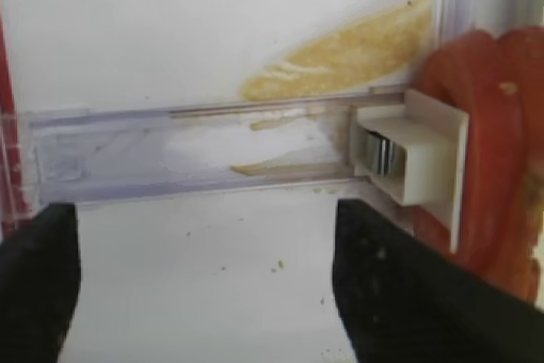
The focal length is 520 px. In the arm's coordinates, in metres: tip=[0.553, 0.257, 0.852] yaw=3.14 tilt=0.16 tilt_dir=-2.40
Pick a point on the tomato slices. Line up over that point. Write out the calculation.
Tomato slices: pixel (491, 143)
Going straight down, the gripper lands at: (180, 138)
Offset right in the picture ~ 0.085 m
Offset up in the picture ~ 0.011 m
Picture right, in the arm's axes = (cos(yaw), sin(yaw)) = (cos(3.14), sin(3.14)) = (-1.000, 0.002)
Picture up, in the arm's axes = (-sin(yaw), cos(yaw)) = (-0.002, -1.000)
Move = offset right * picture right + offset up * picture up = 0.085 * (-1.000, 0.002) + 0.011 * (-0.002, -1.000) = (-0.085, -0.011) m
New position = tip + move = (0.553, 0.257) + (-0.085, -0.011) = (0.468, 0.246) m
Distance to move = sqrt((-0.085)**2 + (-0.011)**2) = 0.086 m
Already lined up (within 0.02 m)? 0.086 >= 0.02, so no
